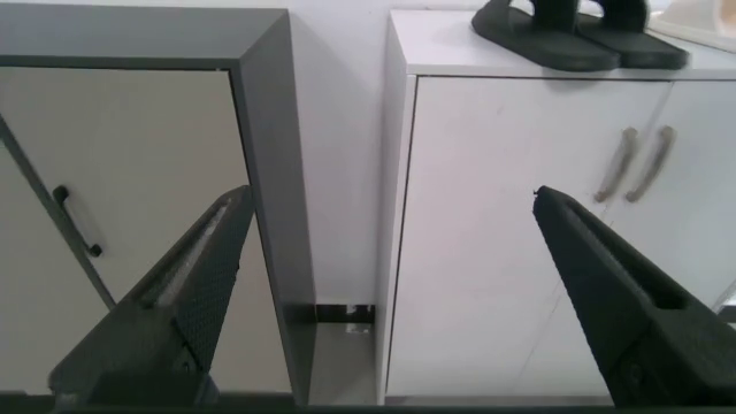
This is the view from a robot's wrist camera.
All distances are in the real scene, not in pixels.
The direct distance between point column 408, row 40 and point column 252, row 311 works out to 402 mm.
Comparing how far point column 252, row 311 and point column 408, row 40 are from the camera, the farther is point column 252, row 311.
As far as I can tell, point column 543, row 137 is 378 mm from the camera.
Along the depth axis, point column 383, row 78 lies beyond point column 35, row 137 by 229 mm.
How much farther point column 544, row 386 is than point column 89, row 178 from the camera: 299 mm.
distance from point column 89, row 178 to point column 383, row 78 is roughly 417 mm
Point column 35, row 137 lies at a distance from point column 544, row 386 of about 833 mm.
